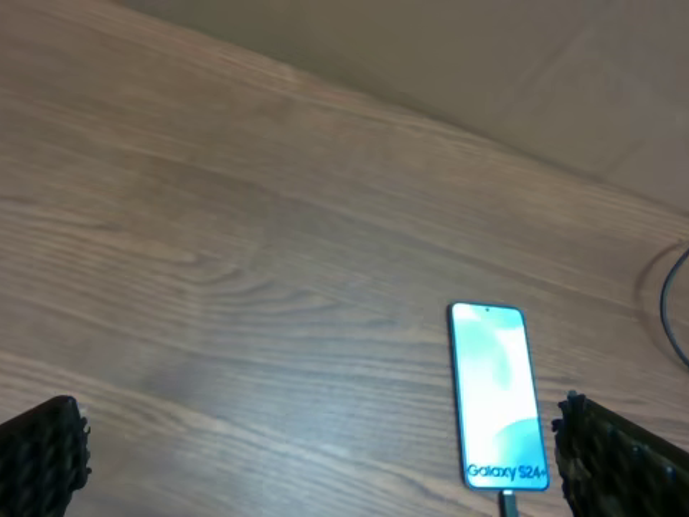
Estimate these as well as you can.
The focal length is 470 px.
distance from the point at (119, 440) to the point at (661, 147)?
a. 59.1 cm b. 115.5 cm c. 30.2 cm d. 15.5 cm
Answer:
a. 59.1 cm
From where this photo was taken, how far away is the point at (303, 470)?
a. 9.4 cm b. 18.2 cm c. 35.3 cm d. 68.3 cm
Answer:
c. 35.3 cm
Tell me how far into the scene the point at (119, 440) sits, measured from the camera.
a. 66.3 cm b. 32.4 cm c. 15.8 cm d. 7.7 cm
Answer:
b. 32.4 cm
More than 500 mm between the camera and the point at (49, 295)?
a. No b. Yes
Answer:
a. No
